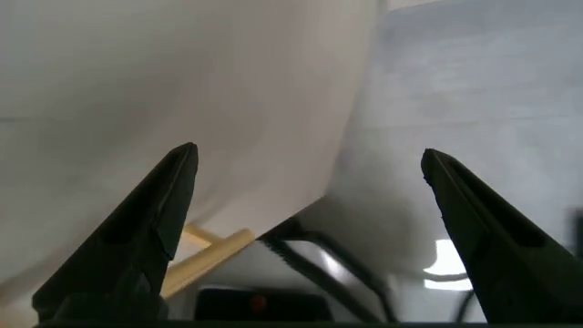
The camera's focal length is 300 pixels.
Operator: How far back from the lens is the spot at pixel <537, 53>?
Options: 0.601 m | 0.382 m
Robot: 0.601 m
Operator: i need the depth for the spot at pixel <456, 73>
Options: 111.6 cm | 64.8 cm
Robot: 64.8 cm
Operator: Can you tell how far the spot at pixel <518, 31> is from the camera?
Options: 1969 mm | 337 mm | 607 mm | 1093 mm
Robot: 607 mm
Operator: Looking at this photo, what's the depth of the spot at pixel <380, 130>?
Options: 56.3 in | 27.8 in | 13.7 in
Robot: 27.8 in
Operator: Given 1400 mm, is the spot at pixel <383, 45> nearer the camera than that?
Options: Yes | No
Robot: Yes
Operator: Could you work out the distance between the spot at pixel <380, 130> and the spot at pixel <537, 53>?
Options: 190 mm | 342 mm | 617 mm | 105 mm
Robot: 342 mm
